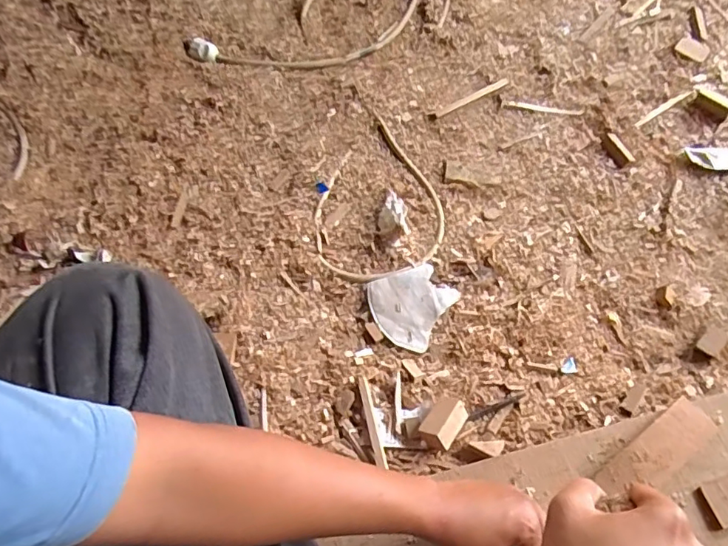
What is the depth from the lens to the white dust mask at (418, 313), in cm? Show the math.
Edge pixels: (366, 284), (429, 347)
True span across the view ≈ 12.3 cm
Span in pixels = √((429 - 366)² + (347 - 284)²) = 89 px
Focal length ≈ 550 px
Distance from the camera = focal length × true span / span in pixels = 550 × 12.3 / 89 = 76.0 cm
